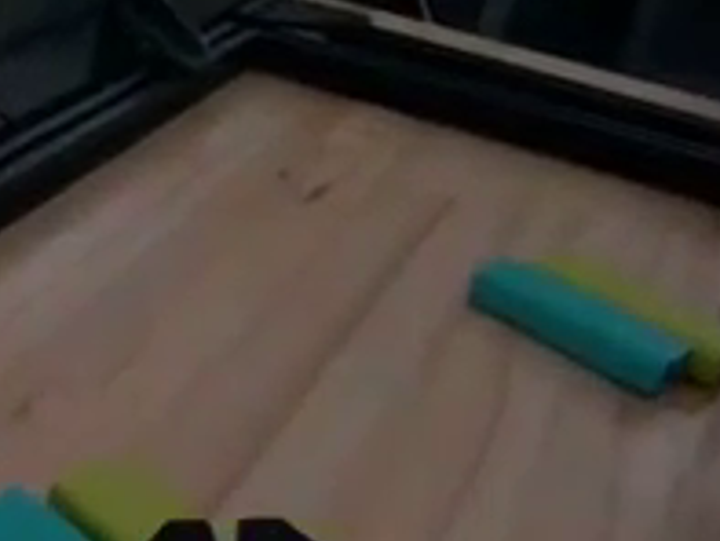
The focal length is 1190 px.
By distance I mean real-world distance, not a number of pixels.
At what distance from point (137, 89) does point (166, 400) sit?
229 millimetres

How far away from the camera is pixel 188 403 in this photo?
353mm

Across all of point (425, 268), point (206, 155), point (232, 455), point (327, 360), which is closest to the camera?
point (232, 455)

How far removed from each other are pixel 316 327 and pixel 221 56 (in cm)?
24.2

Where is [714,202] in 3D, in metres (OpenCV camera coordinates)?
(0.164, -0.031, 0.613)

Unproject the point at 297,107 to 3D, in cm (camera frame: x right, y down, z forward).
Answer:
(-3.4, -8.1, 60.9)

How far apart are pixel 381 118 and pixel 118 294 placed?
25.0 cm

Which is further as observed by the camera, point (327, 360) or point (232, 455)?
point (327, 360)

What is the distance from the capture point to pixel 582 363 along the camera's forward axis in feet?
1.431

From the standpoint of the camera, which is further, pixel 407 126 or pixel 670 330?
pixel 407 126

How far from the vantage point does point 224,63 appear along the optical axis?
0.614 metres

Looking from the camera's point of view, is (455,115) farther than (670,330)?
Yes

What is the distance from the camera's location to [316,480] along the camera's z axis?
0.335 m

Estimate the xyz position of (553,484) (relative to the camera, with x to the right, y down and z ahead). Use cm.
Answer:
(5.5, 6.4, 36.4)

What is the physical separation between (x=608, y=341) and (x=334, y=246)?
0.110m

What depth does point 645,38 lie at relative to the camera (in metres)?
2.754

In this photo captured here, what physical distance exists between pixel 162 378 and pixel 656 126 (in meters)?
0.372

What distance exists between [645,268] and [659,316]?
3.00 inches

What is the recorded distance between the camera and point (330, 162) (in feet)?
1.815

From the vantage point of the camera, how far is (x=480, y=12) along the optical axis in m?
3.030

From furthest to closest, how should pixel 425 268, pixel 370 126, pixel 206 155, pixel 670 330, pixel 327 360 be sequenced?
pixel 370 126 > pixel 206 155 > pixel 425 268 > pixel 670 330 > pixel 327 360

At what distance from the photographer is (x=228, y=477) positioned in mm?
326

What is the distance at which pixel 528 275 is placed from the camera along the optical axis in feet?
1.483
